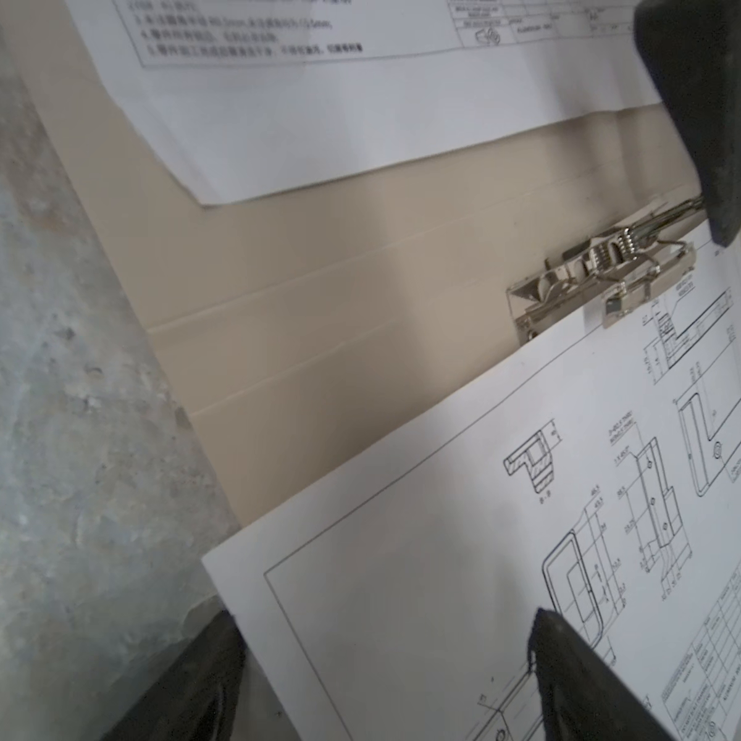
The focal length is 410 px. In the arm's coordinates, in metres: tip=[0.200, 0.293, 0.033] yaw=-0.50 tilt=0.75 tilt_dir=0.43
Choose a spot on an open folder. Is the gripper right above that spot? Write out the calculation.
Open folder: pixel (325, 322)
Spot straight below the gripper: (348, 600)
Offset right in the picture ≈ -0.008 m
Offset up in the picture ≈ 0.070 m
Picture right, in the arm's axes = (cos(yaw), sin(yaw)) = (cos(-0.50), sin(-0.50)) = (0.878, -0.479)
Picture up, in the arm's axes = (-sin(yaw), cos(yaw)) = (0.479, 0.878)
Move = offset right * picture right + offset up * picture up = -0.008 * (0.878, -0.479) + 0.070 * (0.479, 0.878) = (0.027, 0.065) m
Goal = tip + move = (0.200, 0.293) + (0.027, 0.065) = (0.227, 0.358) m
Distance to move = sqrt(0.027^2 + 0.065^2) = 0.070 m
Lined up (within 0.02 m)? 0.070 >= 0.02, so no
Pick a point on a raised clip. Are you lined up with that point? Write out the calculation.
Raised clip: pixel (607, 269)
Spot straight below the gripper: (348, 600)
Offset right in the picture ≈ 0.107 m
Offset up in the picture ≈ 0.103 m
Picture right, in the arm's axes = (cos(yaw), sin(yaw)) = (cos(-0.50), sin(-0.50)) = (0.878, -0.479)
Picture up, in the arm's axes = (-sin(yaw), cos(yaw)) = (0.479, 0.878)
Move = offset right * picture right + offset up * picture up = 0.107 * (0.878, -0.479) + 0.103 * (0.479, 0.878) = (0.143, 0.039) m
Goal = tip + move = (0.200, 0.293) + (0.143, 0.039) = (0.343, 0.332) m
Distance to move = sqrt(0.143^2 + 0.039^2) = 0.148 m
Lined up (within 0.02 m)? 0.148 >= 0.02, so no
